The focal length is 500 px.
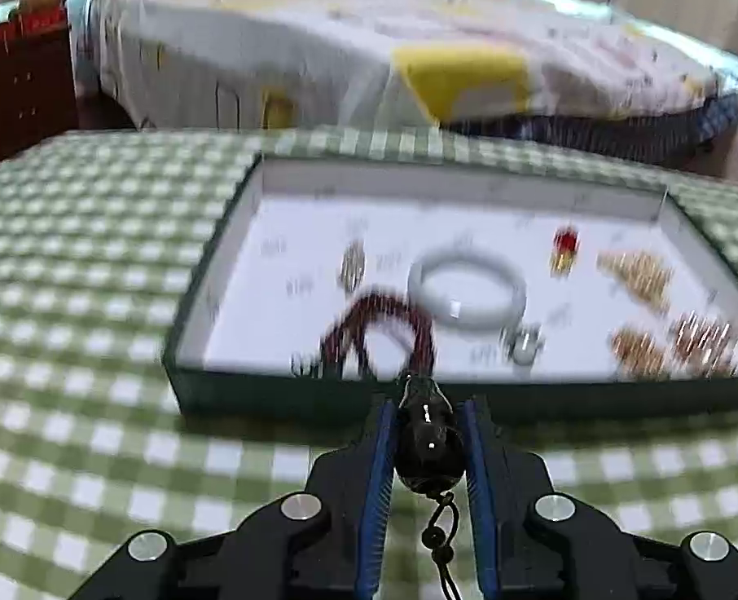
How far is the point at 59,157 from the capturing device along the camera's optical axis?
0.465 meters

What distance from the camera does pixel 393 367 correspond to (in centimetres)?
24.2

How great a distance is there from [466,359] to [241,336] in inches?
4.55

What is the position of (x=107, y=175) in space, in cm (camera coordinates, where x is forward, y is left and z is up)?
(39.3, 23.5, 10.7)

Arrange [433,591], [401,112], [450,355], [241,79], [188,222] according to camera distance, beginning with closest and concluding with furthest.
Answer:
[433,591]
[450,355]
[188,222]
[401,112]
[241,79]

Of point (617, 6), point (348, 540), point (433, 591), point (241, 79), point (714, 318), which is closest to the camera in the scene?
point (348, 540)

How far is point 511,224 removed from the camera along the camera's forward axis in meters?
0.355

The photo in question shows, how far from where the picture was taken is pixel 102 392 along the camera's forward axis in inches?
8.64

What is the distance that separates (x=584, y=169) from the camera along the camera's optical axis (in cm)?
50.8

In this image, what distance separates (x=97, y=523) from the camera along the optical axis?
16.7 centimetres

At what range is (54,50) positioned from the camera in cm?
150.8

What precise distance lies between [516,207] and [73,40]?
2.258 meters

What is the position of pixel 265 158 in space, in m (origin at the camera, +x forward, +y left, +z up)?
(0.354, 0.078, 0.103)

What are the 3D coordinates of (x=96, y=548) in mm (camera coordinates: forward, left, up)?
(159, 110, -96)

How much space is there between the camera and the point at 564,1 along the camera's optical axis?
1.569 m

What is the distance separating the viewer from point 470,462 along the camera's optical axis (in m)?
0.098

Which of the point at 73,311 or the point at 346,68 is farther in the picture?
the point at 346,68

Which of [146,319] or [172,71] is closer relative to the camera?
[146,319]

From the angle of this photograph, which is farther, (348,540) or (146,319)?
(146,319)

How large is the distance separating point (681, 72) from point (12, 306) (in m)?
1.449

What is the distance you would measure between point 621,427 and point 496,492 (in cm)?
16.9

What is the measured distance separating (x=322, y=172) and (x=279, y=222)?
52 mm
